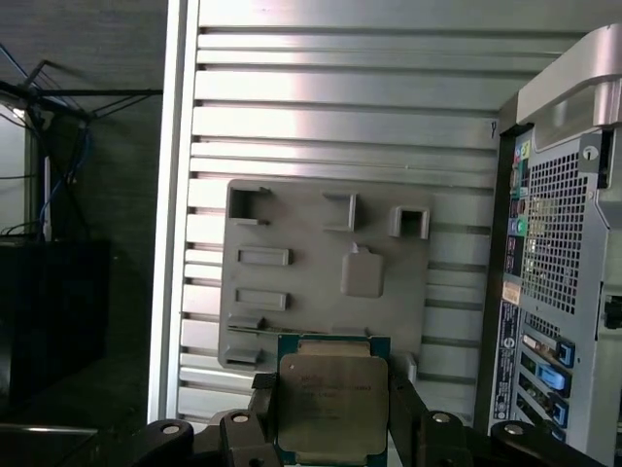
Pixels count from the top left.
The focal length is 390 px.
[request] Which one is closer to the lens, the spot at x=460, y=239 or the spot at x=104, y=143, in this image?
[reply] the spot at x=460, y=239
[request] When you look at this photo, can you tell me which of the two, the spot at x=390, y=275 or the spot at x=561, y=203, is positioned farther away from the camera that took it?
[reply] the spot at x=390, y=275
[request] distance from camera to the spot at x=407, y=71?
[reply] 40.0 cm
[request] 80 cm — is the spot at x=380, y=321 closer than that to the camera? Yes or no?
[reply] yes
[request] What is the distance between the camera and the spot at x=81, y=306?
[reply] 121.1 cm
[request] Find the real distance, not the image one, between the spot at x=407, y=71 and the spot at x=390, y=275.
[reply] 21.3 cm
